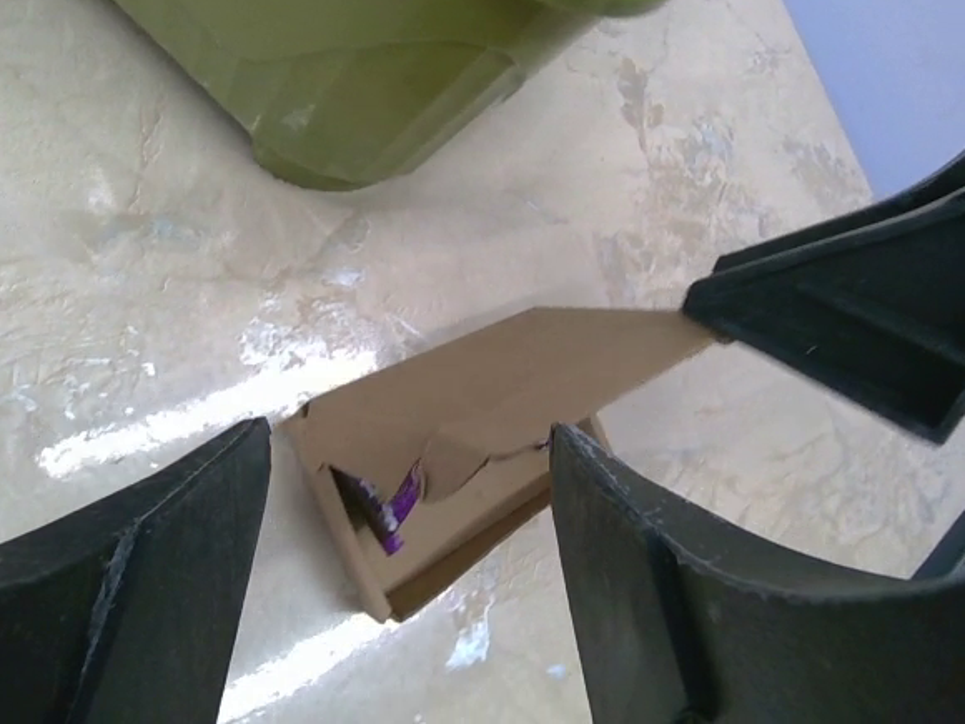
Prompt: In the direction the fingers point, how far is the olive-green fruit bin seen at (353, 42) ahead of the jaws in mm? Return JSON.
Response: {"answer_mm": 113}

Prompt: Looking down from my wrist, is the olive-green fruit bin seen at (353, 42) off to my left? Return JSON.
Response: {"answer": true}

